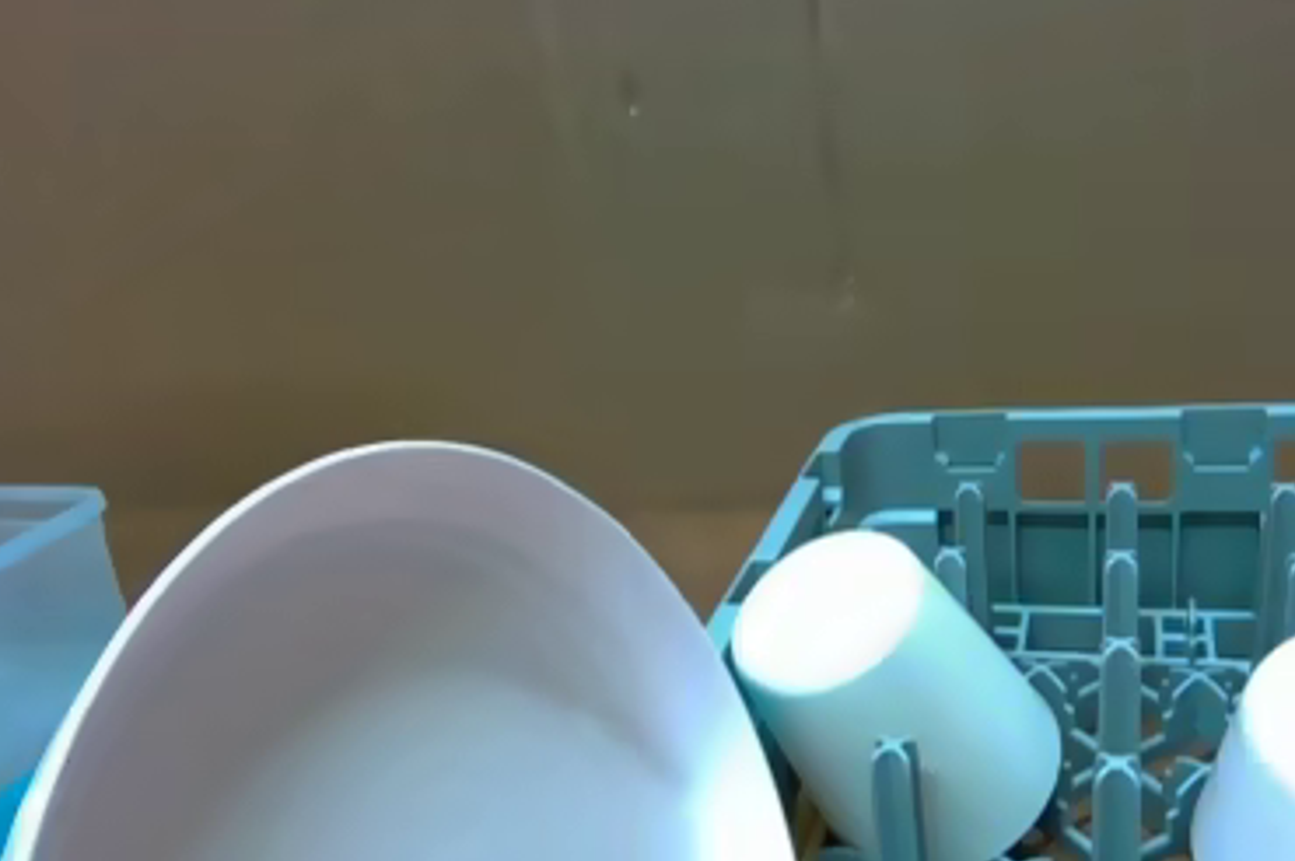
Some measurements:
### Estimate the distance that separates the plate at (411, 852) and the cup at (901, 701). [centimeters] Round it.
Just about 13cm.

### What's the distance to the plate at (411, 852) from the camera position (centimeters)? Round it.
The depth is 20cm.

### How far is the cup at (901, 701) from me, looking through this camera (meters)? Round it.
It's about 0.29m away.

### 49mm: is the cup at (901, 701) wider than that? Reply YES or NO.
YES.

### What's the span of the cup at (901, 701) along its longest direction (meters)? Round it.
Maybe 0.10m.

